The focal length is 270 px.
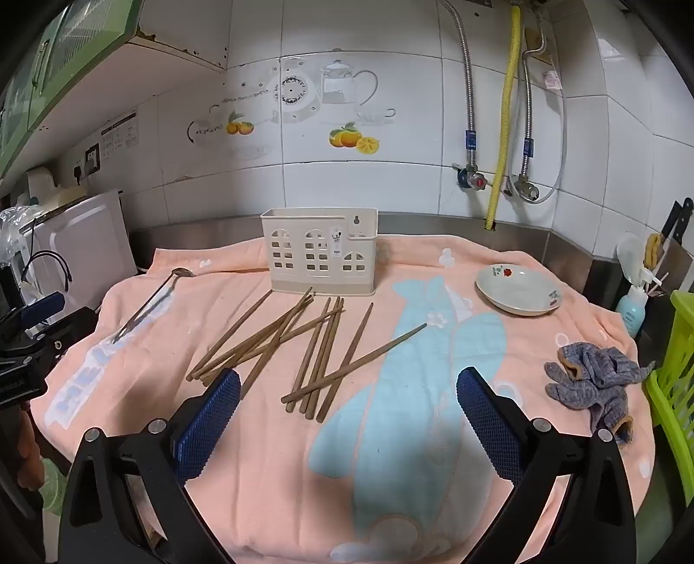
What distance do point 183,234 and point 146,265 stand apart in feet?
0.590

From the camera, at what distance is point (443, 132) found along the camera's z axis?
1.452 ft

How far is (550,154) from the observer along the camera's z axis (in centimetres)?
41.7

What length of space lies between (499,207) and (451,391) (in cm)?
44.5

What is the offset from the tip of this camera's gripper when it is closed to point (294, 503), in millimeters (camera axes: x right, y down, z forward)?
(-46, 142, 46)

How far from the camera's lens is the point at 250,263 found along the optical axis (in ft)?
1.764

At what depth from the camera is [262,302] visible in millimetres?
450

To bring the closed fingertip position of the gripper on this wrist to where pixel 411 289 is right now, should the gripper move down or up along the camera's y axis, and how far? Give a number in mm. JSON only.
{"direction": "up", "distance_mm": 47}

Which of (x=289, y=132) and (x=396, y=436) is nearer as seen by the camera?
(x=396, y=436)

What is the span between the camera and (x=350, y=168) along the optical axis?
498 millimetres

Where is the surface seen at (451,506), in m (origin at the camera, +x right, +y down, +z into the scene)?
(0.091, 0.182, 0.164)

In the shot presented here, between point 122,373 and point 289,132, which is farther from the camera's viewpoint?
point 289,132

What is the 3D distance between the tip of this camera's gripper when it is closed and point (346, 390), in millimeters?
176

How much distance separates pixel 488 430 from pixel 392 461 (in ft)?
0.573

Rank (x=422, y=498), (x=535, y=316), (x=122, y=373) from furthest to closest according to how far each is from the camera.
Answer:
(x=535, y=316) > (x=122, y=373) > (x=422, y=498)

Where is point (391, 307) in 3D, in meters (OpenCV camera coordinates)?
(0.075, 0.021, 0.436)

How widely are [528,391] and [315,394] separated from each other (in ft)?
0.859

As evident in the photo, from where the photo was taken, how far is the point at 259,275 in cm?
53.9

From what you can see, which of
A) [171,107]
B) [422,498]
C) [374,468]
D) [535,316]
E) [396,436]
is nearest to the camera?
[422,498]

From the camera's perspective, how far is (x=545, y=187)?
45.9cm

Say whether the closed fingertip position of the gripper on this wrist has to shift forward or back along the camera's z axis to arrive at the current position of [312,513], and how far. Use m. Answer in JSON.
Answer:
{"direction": "forward", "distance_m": 0.039}

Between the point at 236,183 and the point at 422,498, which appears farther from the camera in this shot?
the point at 236,183

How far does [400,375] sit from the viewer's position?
1.010 ft

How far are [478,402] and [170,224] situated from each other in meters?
0.710

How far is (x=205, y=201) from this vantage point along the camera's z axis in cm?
53.8

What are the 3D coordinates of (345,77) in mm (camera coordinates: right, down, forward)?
(-3, -428, 396)

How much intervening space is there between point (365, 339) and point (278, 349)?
0.121 m
